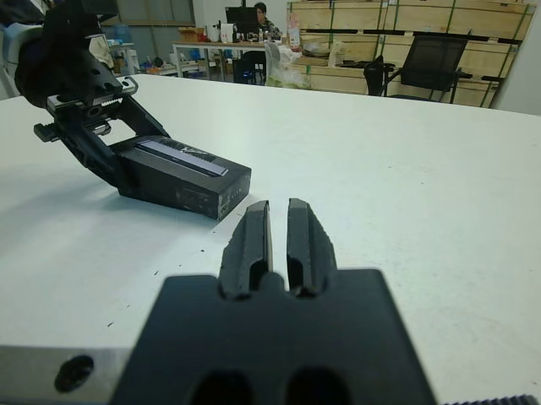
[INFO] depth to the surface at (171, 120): 0.43 metres.
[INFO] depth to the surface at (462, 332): 0.13 metres.
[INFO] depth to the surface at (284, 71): 2.40 metres.
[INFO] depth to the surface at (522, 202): 0.23 metres.
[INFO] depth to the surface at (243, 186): 0.22 metres.
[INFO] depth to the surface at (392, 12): 2.12 metres.
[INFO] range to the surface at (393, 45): 2.21 metres.
